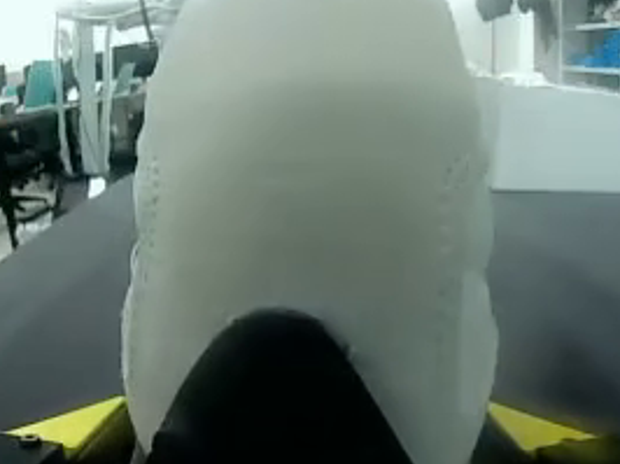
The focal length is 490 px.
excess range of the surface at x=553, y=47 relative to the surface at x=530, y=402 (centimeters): 422.0
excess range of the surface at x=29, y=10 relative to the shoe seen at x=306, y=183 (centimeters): 378.0
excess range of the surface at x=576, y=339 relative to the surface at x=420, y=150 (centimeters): 11.3
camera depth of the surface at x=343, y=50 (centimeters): 6.7
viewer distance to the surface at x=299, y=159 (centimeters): 6.9
